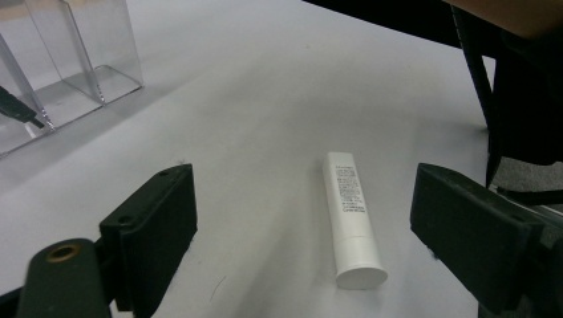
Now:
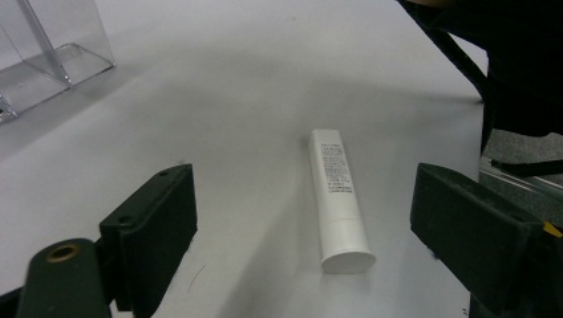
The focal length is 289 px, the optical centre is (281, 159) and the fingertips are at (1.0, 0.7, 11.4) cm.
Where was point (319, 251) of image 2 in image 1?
[333, 266]
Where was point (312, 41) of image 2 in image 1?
[325, 69]
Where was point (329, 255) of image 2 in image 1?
[344, 270]
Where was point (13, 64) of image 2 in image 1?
[53, 83]
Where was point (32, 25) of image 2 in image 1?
[75, 48]
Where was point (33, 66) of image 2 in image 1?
[71, 86]
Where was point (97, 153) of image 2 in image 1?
[126, 166]
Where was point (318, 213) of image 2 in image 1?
[332, 231]
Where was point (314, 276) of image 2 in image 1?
[327, 289]
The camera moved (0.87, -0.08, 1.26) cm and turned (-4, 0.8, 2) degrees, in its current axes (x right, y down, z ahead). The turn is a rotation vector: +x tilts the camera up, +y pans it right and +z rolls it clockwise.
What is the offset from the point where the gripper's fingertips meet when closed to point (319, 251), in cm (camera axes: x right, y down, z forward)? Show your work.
Same point in image 1: (333, 266)
Lens distortion: small
Without the rotation = (333, 266) rotated by (4, -0.8, -2) degrees = (331, 242)
Shift in x = 331 - 319 = 12 px
Pixels from centre = 331 - 281 = 50 px
Depth = (focal length * move right - pixels from centre * move ahead) / shift = (289 * 0.87 - 50 * 1.26) / 12 = (251.43 - 63) / 12 = 188.43 / 12 = 15.7 cm
Right of the camera = (x - centre x) * depth / focal length = (319 - 281) * 15.7 / 289 = 2.1 cm
Down from the camera = (y - centre y) * depth / focal length = (251 - 159) * 15.7 / 289 = 5.0 cm
From the fingertips = (right, down, depth) - fingertips = (2.1, 5.0, 15.7) - (1.0, 0.7, 11.4) = (1.1, 4.3, 4.3) cm
Is that point where the fingertips would close? no
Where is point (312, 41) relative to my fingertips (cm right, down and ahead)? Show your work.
Same point in image 1: (325, 69)
Lens distortion: small
Without the rotation = (325, 69) rotated by (4, -0.8, -2) degrees = (318, 45)
Shift in x = 318 - 312 = 6 px, too small to triangulate
Depth by eye: about 31.1 cm
Right of the camera = (x - centre x) * depth / focal length = (312 - 281) * 31.1 / 289 = 3.3 cm
Down from the camera = (y - centre y) * depth / focal length = (41 - 159) * 31.1 / 289 = -12.7 cm
From the fingertips = (right, down, depth) - fingertips = (3.3, -12.7, 31.1) - (1.0, 0.7, 11.4) = (2.3, -13.4, 19.7) cm
Is that point where the fingertips would close? no
